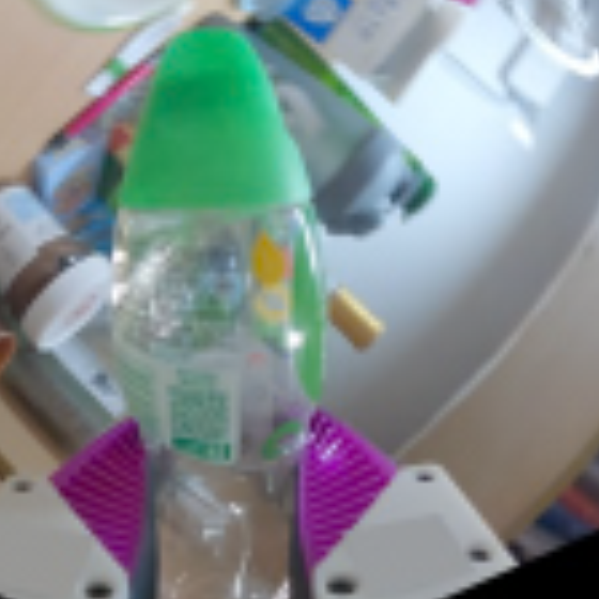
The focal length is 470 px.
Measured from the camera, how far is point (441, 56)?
591 mm

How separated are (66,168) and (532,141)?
2.029 feet

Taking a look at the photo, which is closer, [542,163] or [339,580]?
[339,580]

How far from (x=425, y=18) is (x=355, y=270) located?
34.9 cm

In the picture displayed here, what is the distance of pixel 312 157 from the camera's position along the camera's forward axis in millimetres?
334

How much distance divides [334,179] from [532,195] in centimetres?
43.2

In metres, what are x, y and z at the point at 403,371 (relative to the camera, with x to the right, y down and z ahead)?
(0.150, 0.105, 0.655)

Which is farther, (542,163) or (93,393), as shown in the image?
(542,163)

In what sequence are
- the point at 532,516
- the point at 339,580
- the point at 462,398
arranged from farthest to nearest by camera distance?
the point at 462,398, the point at 532,516, the point at 339,580

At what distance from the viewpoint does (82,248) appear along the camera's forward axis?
0.290 meters

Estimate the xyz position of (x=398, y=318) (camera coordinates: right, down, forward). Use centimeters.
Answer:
(13.9, 2.9, 64.5)

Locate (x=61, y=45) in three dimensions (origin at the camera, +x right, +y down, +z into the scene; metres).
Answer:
(-0.139, -0.148, 0.221)

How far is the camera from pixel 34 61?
213 millimetres

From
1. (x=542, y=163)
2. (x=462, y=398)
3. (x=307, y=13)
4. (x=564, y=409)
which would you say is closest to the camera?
(x=564, y=409)

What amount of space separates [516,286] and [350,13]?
451mm

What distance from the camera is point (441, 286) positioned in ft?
2.095

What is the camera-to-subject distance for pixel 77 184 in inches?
13.48

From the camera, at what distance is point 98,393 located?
0.356 meters

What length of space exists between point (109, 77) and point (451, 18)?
31.2 centimetres

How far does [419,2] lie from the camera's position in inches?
13.77

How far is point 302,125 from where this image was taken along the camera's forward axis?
33.0cm

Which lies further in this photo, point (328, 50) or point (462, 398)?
point (462, 398)

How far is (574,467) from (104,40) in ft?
1.474
